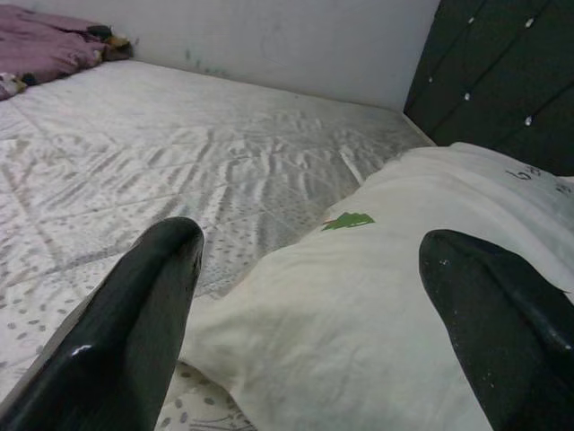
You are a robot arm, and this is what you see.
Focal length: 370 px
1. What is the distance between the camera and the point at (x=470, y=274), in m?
0.080 m
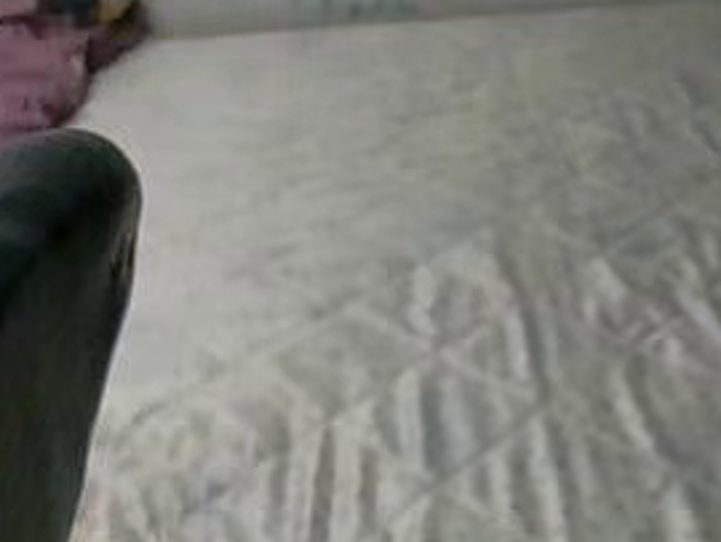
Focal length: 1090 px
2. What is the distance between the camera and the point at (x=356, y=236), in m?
0.920 m
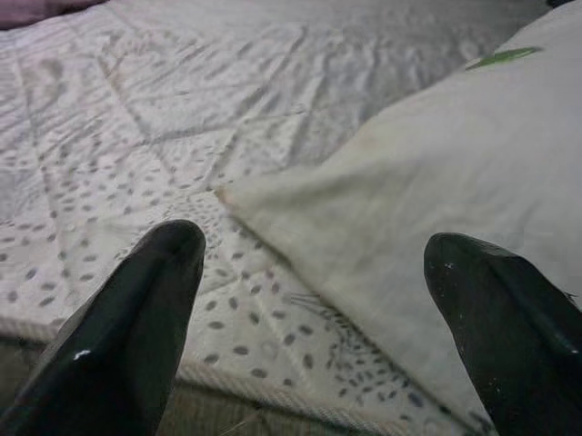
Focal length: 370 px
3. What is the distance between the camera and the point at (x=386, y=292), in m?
0.208 m
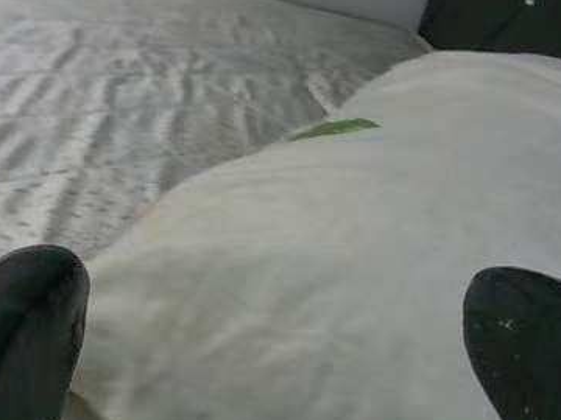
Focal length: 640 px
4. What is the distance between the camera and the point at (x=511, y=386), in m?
0.091 m
